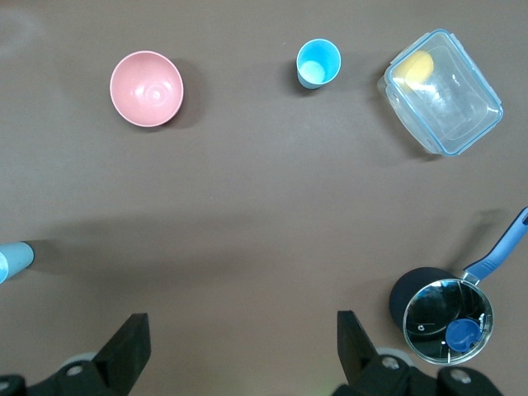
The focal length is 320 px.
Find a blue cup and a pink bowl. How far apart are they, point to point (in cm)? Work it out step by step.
Blue cup: pixel (318, 57), depth: about 59.9 cm
Pink bowl: pixel (145, 82), depth: about 60.9 cm
Offset across the image: about 33.2 cm
Depth offset = 60.9 - 59.9 = 1.0 cm
Distance = sqrt(offset across the image^2 + depth offset^2) = sqrt(33.2^2 + 1.0^2) = 33.2 cm
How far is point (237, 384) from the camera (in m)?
0.70
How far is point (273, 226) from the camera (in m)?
0.66
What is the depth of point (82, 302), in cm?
68.1
